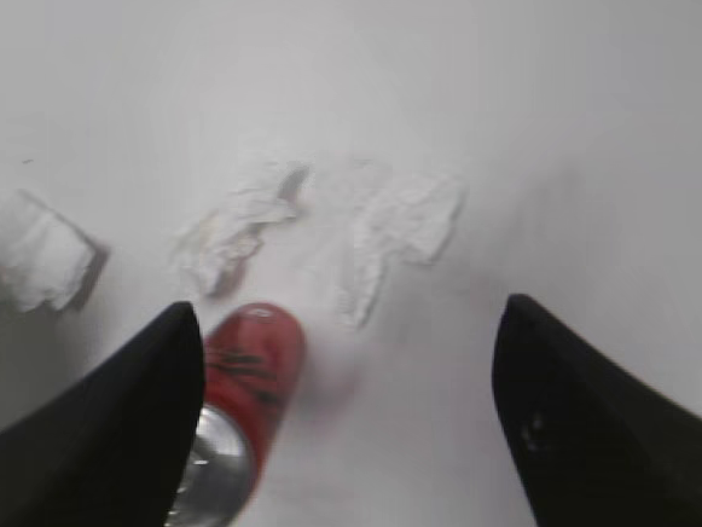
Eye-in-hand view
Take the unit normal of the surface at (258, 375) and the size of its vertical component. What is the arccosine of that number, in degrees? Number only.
90
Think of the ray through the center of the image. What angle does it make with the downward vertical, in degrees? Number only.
8
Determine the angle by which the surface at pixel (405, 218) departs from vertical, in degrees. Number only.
37
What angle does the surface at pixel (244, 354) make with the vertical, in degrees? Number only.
1
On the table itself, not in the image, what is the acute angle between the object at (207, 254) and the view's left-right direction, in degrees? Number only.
44
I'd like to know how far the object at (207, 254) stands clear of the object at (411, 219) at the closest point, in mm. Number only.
32
